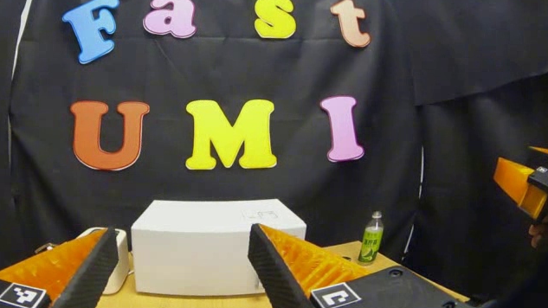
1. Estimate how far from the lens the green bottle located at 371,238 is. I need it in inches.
From the viewpoint of this photo, the green bottle located at 371,238 is 30.7 inches away.
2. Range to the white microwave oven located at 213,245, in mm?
The white microwave oven located at 213,245 sits 577 millimetres from the camera.
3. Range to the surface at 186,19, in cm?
From where the picture was taken, the surface at 186,19 is about 93.8 centimetres away.
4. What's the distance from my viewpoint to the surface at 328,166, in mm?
In this image, the depth of the surface at 328,166 is roughly 1062 millimetres.
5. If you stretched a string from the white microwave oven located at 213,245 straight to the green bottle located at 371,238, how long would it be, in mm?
The vector from the white microwave oven located at 213,245 to the green bottle located at 371,238 has a length of 480 millimetres.
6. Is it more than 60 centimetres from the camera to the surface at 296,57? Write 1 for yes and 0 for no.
1
